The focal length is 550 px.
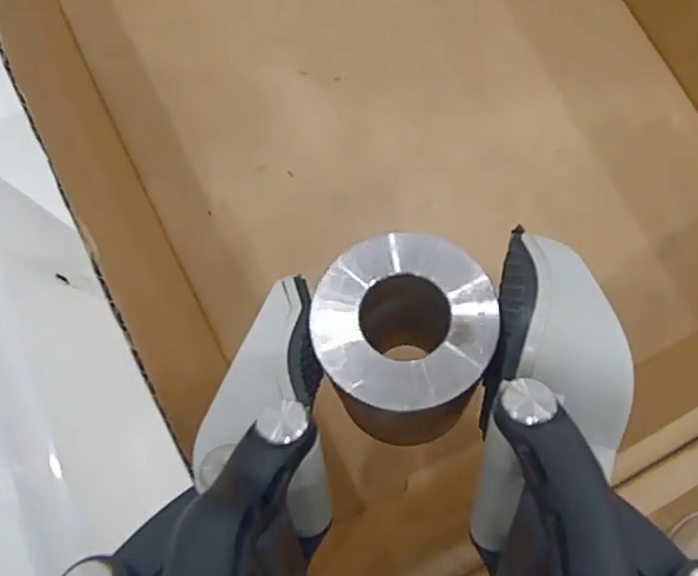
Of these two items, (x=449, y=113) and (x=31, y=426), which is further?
(x=449, y=113)

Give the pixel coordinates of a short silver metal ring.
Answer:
(346, 318)

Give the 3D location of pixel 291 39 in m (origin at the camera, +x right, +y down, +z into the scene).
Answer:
(-0.024, -0.097, 0.217)

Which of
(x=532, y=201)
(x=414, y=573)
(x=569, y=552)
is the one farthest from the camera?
(x=532, y=201)

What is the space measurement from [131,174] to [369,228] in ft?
0.282

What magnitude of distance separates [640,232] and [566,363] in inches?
4.83

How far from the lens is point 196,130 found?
0.214 m

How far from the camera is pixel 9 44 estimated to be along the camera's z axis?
163mm

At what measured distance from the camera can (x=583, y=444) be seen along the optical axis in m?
0.079

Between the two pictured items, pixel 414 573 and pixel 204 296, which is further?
pixel 204 296

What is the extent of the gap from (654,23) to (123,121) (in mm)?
206

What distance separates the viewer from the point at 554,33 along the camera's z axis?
20.6 cm

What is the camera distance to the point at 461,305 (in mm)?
107

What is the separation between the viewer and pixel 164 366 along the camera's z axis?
0.497 ft

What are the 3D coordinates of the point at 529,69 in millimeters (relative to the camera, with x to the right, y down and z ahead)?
(68, -85, 205)

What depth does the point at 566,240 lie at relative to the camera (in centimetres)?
19.3

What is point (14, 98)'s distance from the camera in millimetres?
231

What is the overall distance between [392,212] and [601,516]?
0.481 ft
